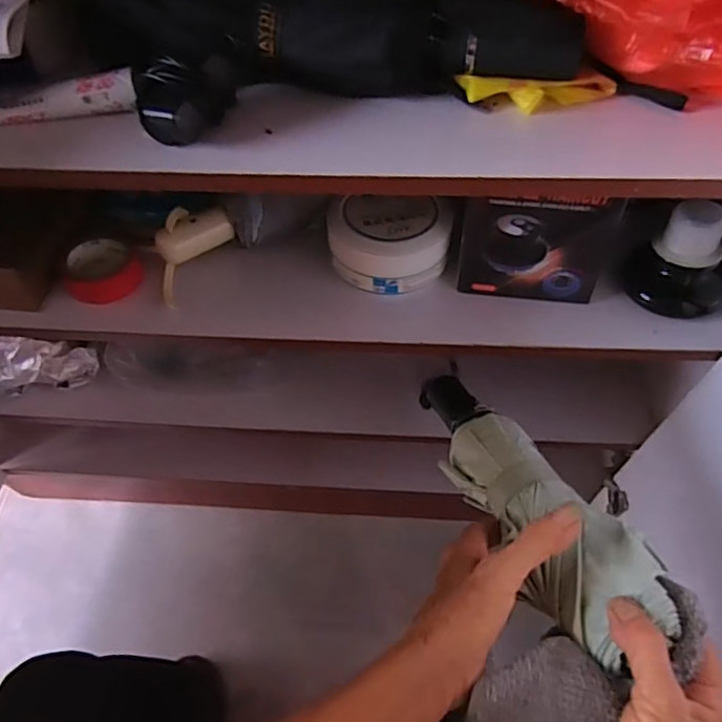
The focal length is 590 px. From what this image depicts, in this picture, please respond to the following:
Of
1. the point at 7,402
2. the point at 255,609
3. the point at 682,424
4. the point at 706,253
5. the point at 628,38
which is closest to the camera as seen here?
the point at 628,38

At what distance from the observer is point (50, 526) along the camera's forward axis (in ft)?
2.71

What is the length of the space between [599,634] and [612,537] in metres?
0.06

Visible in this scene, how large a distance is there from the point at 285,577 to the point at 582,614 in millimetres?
535

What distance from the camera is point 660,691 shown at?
0.29 meters

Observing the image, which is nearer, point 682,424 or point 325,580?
point 682,424

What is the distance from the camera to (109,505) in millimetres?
840

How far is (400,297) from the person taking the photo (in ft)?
1.62

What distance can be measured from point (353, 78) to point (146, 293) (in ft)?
0.83

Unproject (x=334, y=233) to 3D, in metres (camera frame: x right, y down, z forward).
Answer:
(-0.022, -0.106, 0.488)

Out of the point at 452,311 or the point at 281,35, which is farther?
the point at 452,311

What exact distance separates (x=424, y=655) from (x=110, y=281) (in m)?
0.38

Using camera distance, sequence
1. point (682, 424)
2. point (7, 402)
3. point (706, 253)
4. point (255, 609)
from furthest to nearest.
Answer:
point (255, 609) > point (7, 402) > point (682, 424) > point (706, 253)

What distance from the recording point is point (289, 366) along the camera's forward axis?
62.3cm

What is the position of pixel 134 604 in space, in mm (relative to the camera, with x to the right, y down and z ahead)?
(-302, 326, 789)

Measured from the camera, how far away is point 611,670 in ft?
1.05

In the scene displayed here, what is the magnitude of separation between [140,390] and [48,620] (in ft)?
1.19

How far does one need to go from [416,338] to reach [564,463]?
0.38 m

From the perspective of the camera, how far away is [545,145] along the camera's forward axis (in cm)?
37.4

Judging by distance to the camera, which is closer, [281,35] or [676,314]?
[281,35]

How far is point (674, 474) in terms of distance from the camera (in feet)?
1.67

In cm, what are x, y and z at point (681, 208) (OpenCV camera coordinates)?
(23.5, -11.2, 43.3)

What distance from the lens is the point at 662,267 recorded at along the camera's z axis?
0.46 metres
